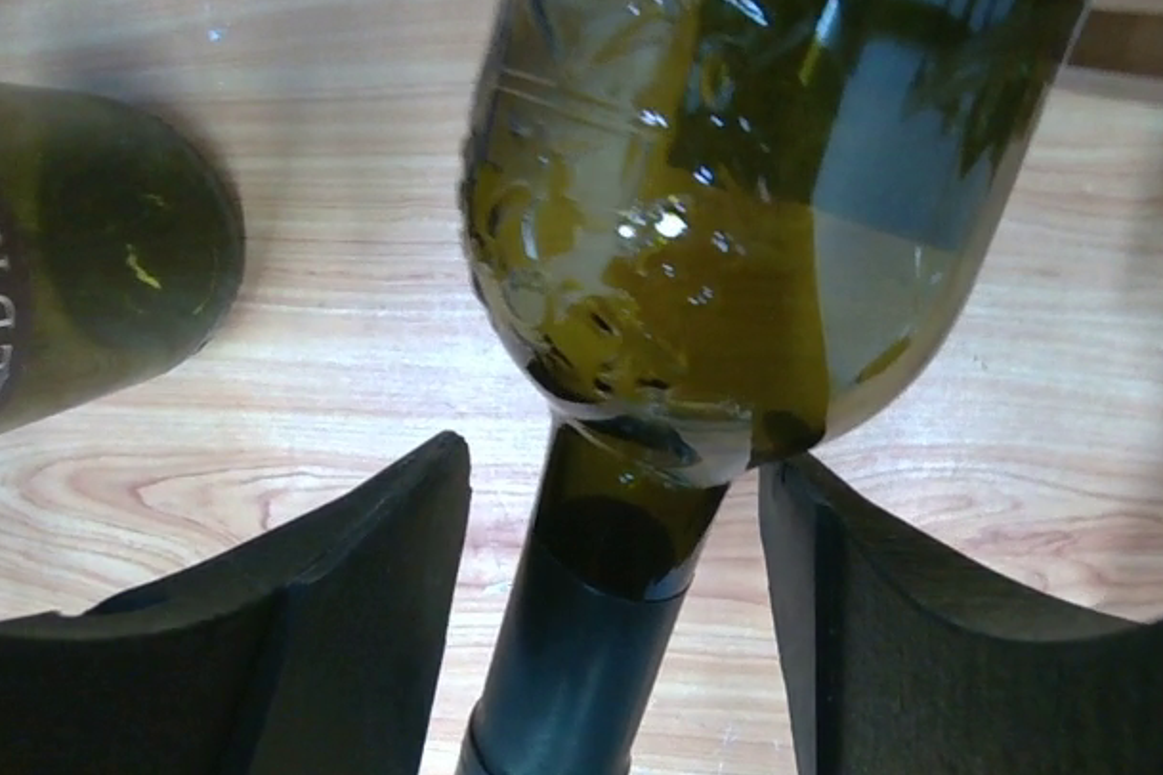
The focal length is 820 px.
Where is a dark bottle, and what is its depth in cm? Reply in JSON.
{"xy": [774, 60], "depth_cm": 8.4}
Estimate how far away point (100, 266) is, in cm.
16.6
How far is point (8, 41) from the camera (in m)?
0.214
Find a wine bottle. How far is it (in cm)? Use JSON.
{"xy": [42, 218], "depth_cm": 15.3}
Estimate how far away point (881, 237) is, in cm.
9.2
